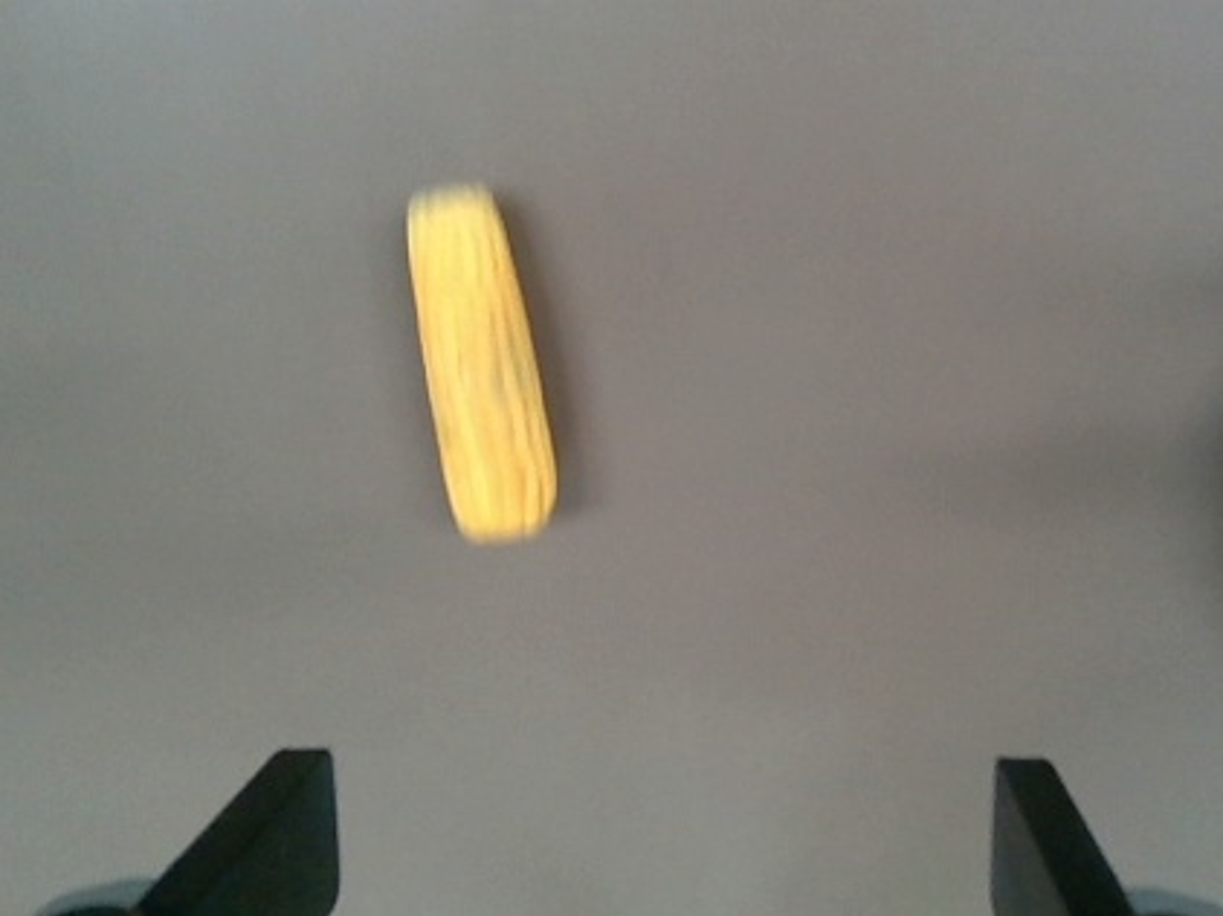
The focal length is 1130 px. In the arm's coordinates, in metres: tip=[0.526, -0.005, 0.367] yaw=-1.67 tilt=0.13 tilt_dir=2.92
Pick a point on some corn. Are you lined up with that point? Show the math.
Corn: pixel (468, 300)
Spot straight below the gripper: (730, 310)
Gap right in the image ≈ -0.111 m
Gap up in the image ≈ 0.014 m
Image right, in the arm's axes = (cos(yaw), sin(yaw)) = (cos(-1.67), sin(-1.67)) = (-0.099, -0.995)
Image up, in the arm's axes = (-sin(yaw), cos(yaw)) = (0.995, -0.099)
Move = gap right × image right + gap up × image up = -0.111 × (-0.099, -0.995) + 0.014 × (0.995, -0.099) = (0.025, 0.109) m
Goal = tip + move = (0.526, -0.005) + (0.025, 0.109) = (0.551, 0.104) m
Length of the move = √(0.025² + 0.109²) = 0.112 m
Lined up (within 0.02 m)? 0.112 ≥ 0.02, so no
